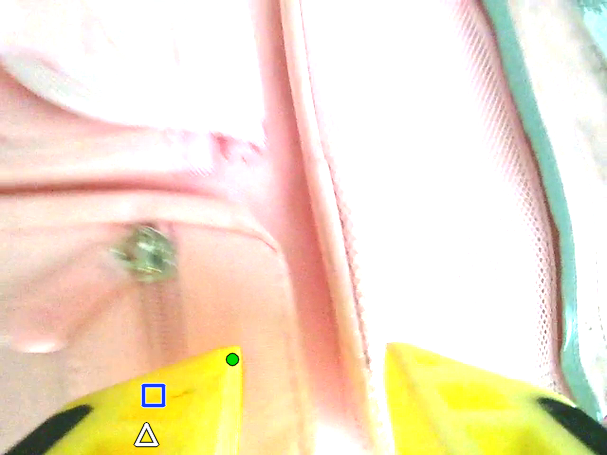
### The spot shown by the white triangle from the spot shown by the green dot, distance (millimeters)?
28 millimetres

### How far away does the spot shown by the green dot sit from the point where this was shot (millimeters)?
86 millimetres

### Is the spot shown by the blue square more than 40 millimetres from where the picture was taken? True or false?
true

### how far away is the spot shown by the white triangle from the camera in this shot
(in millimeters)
60 millimetres

